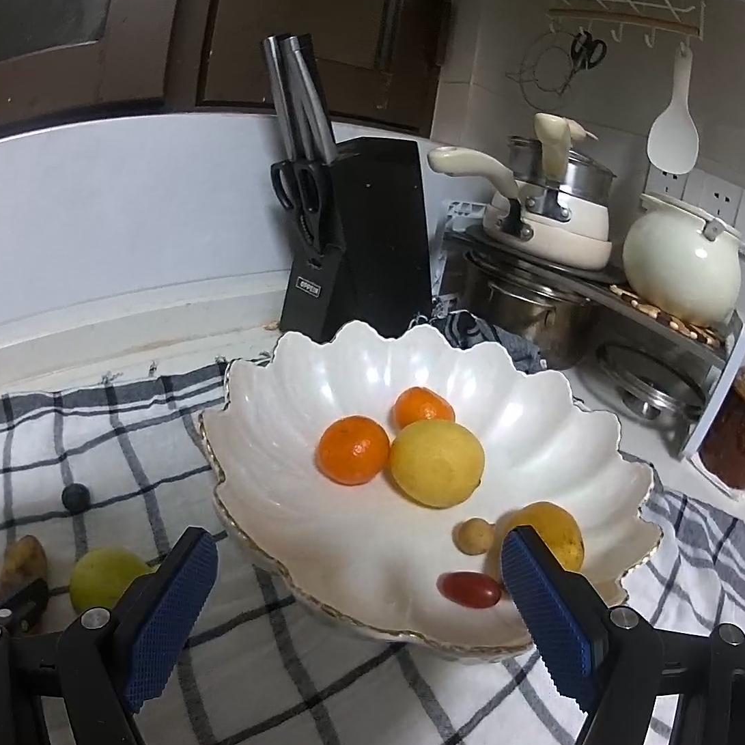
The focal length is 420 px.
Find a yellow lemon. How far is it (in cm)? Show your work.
Position in the image: (438, 465)
Endpoints: (390, 453), (483, 473)
Size in the image = √((483 − 390)² + (473 − 453)²) = 95 px
Physical size ≈ 5.9 cm
Distance = focal length × physical size / size in the image = 420 × 5.9 / 95 = 26.1 cm
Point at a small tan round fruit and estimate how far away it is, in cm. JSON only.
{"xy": [474, 535], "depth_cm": 23.6}
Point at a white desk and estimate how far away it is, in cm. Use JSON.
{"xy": [80, 376], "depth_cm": 35.5}
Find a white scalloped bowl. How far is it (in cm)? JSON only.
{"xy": [285, 438], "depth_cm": 29.1}
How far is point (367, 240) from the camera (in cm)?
37.9
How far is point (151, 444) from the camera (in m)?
0.293
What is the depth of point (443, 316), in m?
0.492
